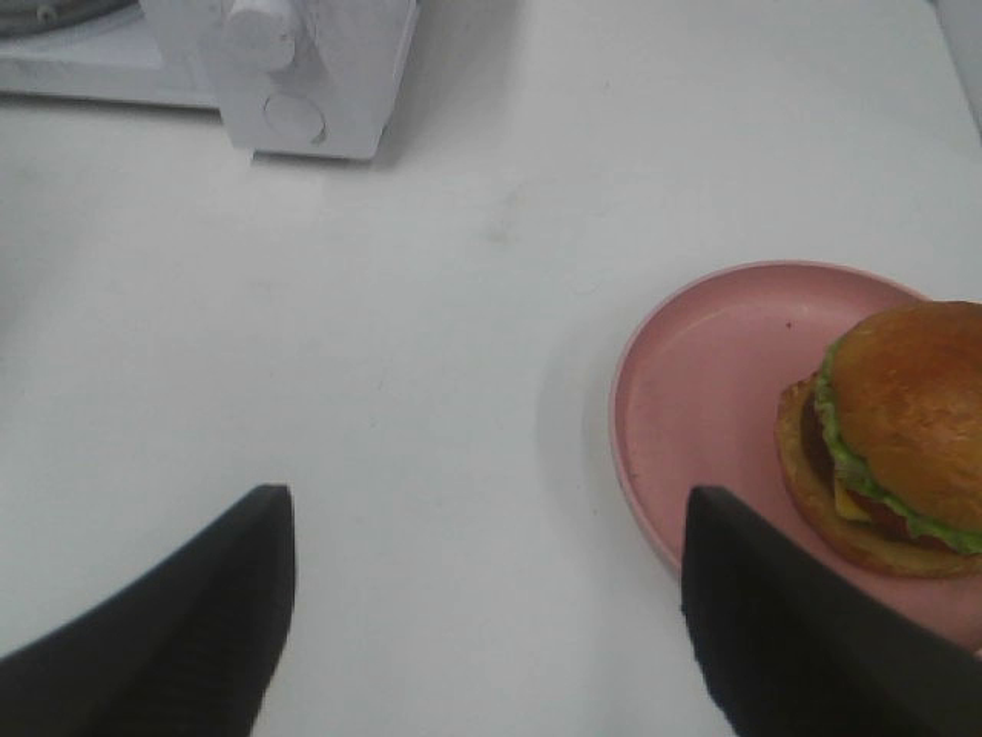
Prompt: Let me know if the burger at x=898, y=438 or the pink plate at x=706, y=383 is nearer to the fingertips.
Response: burger

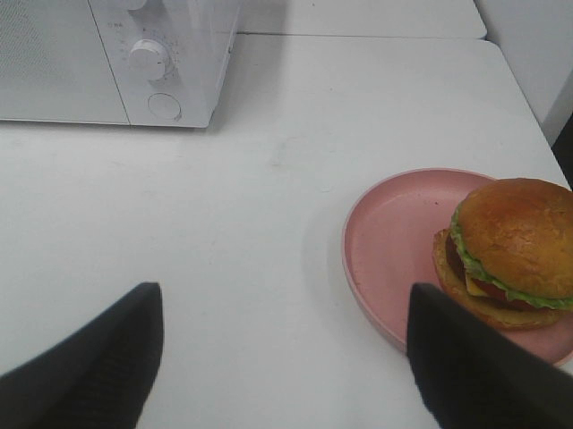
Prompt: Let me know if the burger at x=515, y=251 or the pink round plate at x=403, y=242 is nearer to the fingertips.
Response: burger

